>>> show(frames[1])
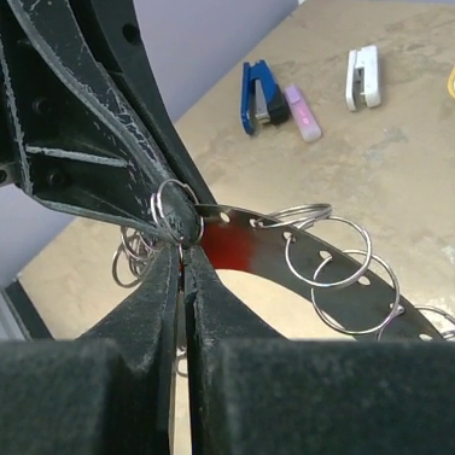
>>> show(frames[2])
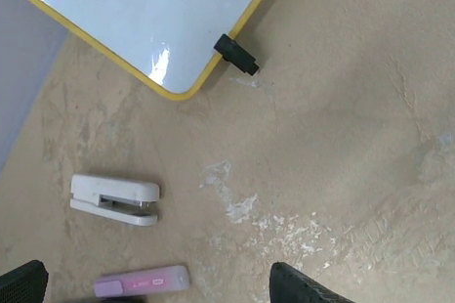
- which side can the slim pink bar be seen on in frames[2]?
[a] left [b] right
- [a]
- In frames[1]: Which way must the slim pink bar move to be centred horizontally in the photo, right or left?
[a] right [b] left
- [b]
